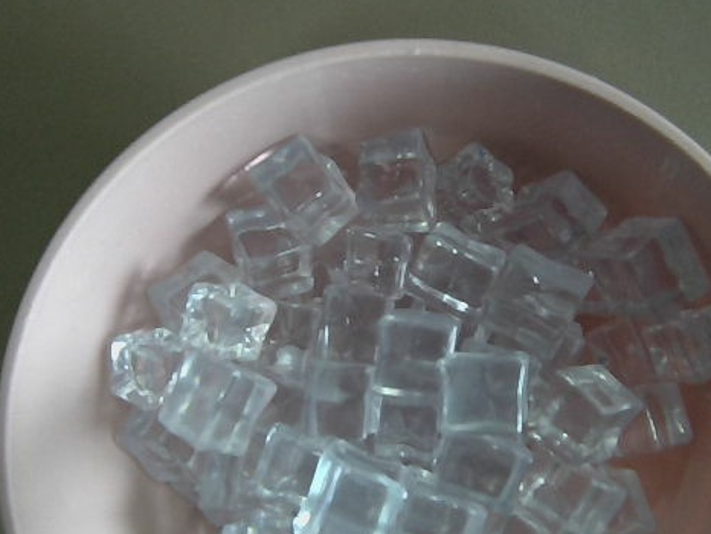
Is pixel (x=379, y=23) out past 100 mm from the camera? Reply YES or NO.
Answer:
YES.
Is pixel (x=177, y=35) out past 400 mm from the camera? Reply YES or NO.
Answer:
NO.
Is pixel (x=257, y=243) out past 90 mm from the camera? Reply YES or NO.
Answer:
YES.
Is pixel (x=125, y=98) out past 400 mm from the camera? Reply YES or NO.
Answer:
NO.
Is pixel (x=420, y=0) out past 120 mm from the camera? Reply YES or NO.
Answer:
YES.
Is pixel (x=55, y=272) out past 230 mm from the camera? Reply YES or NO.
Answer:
NO.
